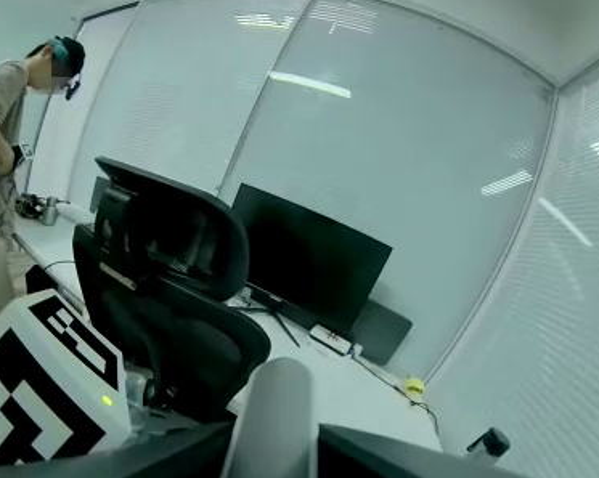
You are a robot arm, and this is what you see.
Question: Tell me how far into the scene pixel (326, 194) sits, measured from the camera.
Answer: 1055mm

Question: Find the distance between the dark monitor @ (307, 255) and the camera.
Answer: 912mm

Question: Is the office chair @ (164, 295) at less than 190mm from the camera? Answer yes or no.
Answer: no

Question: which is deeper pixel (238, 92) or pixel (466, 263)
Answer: pixel (238, 92)

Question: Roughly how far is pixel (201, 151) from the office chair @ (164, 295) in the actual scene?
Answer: 1033mm

